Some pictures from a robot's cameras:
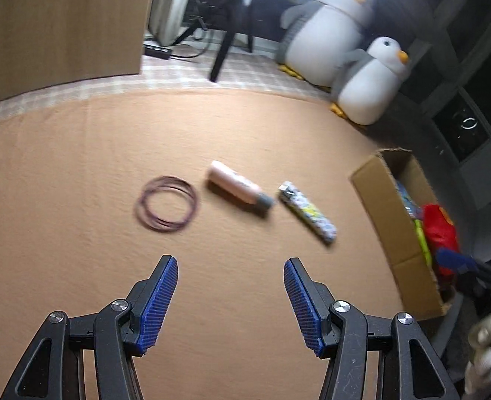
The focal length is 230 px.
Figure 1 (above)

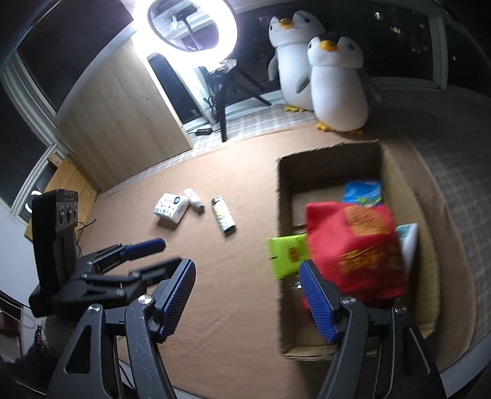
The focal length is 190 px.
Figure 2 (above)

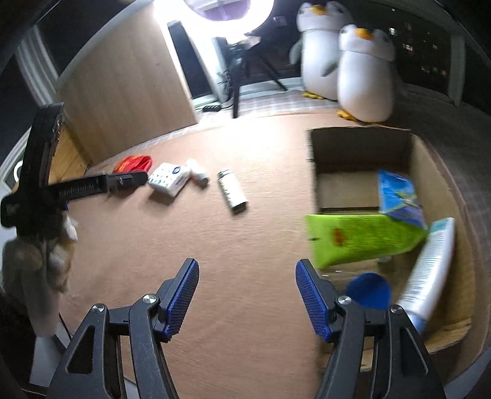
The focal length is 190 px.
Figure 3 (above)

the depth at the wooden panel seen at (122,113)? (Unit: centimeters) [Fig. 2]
approx. 44.7 cm
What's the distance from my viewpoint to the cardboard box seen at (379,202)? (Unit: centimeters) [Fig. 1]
approx. 31.2 cm
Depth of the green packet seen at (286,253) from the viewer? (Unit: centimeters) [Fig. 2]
approx. 19.0 cm
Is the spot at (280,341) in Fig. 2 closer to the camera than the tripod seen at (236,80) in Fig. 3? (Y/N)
Y
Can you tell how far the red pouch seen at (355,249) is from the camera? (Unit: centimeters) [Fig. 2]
approx. 13.2 cm
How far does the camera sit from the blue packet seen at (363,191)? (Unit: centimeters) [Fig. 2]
approx. 23.9 cm
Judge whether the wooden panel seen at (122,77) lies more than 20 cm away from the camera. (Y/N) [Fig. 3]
Y
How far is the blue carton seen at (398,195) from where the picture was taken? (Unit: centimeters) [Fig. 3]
approx. 17.1 cm
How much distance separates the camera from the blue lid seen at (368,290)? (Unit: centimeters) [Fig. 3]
approx. 13.9 cm
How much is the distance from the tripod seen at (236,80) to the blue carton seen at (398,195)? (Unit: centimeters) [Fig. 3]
approx. 42.1 cm
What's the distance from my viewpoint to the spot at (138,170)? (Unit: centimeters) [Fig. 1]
approx. 21.7 cm
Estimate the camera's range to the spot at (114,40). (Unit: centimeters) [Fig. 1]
approx. 23.2 cm
